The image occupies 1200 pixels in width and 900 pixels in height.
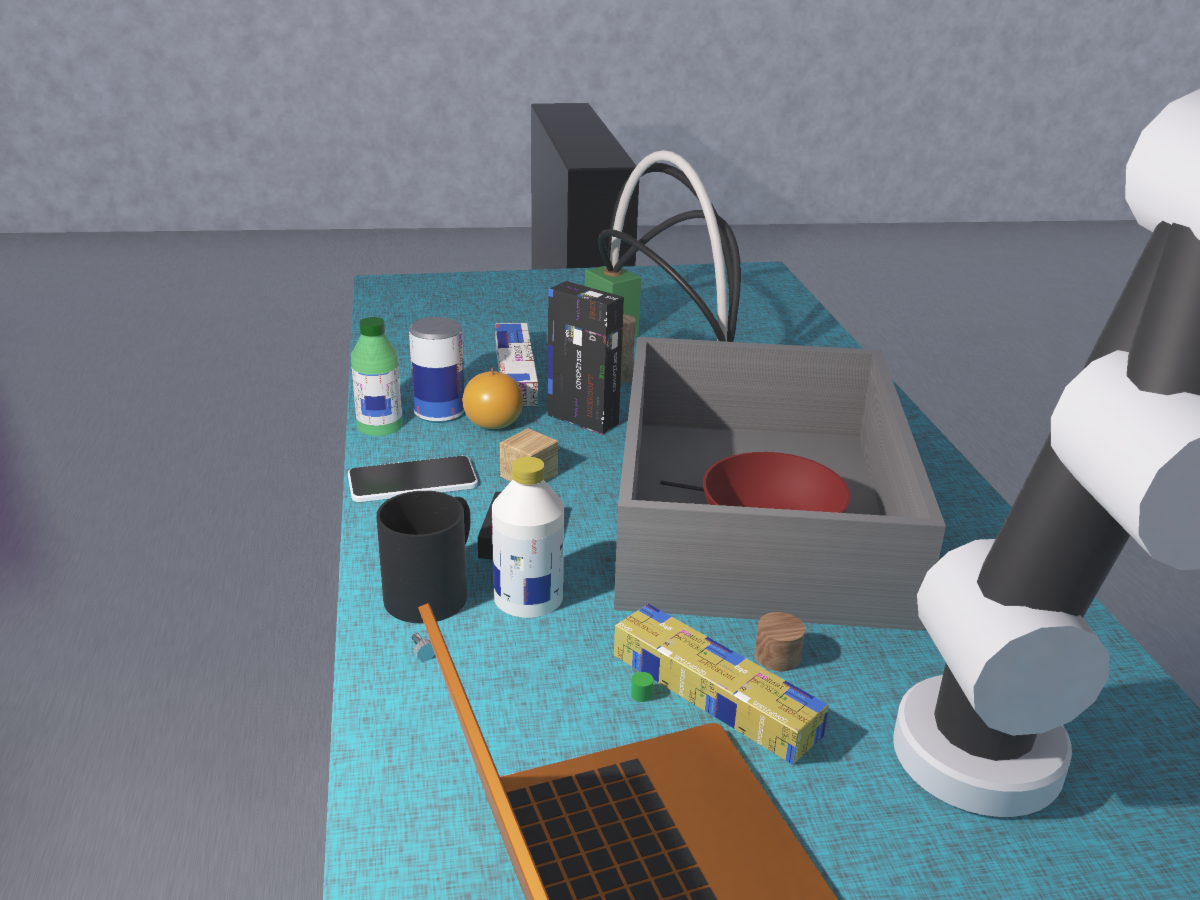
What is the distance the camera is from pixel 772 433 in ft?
4.649

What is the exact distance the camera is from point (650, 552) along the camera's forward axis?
1.054 meters

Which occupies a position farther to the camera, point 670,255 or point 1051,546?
point 670,255

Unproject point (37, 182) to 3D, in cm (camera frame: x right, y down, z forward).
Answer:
(-214.5, -102.0, 424.4)

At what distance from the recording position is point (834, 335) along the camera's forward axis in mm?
1712

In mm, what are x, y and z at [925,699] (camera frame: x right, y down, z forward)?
(274, 210, 936)

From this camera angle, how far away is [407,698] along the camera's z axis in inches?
38.22

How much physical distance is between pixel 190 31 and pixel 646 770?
12.935 feet

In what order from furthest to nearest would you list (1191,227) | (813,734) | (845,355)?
(845,355)
(813,734)
(1191,227)

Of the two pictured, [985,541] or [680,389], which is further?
[680,389]

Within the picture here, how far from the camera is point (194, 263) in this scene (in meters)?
4.079

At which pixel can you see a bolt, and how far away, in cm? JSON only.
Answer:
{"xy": [422, 648], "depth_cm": 100.6}

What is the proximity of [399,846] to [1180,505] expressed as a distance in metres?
0.585

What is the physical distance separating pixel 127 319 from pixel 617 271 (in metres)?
2.515

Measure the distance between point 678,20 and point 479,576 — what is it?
11.825ft

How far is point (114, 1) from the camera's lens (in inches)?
156.59

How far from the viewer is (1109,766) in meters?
0.922

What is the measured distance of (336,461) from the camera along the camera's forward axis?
111.64 inches

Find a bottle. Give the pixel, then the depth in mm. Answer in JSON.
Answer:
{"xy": [376, 380], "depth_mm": 1352}
